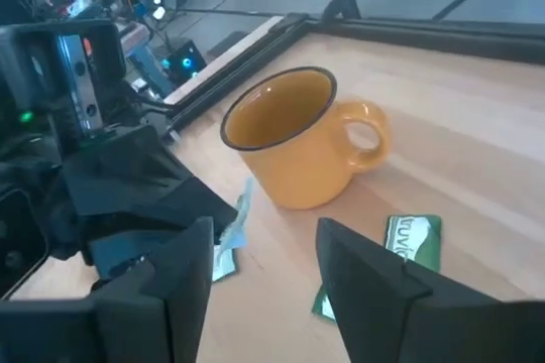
left or right from the gripper to the pale green packet at pixel (413, 236): right
camera depth of the pale green packet at pixel (413, 236): 24.7 cm
the mug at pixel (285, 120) horizontal side vs hand: right
the mug forward offset from the fingertips along the gripper's pointing direction: 24.4 cm
